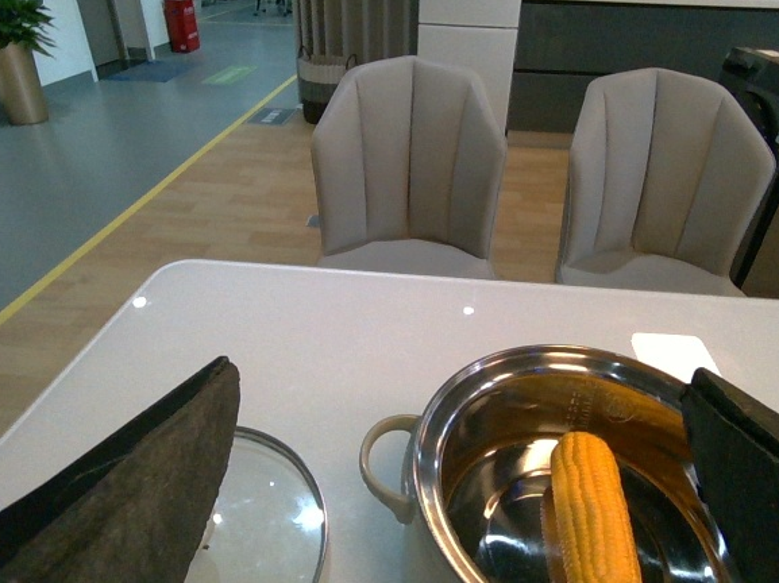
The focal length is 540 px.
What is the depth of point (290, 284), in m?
0.781
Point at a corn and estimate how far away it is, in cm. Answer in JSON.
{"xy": [594, 504], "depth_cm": 32.9}
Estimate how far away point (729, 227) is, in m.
1.274
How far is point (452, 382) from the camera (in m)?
0.405
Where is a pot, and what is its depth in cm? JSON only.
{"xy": [432, 428], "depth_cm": 37.6}
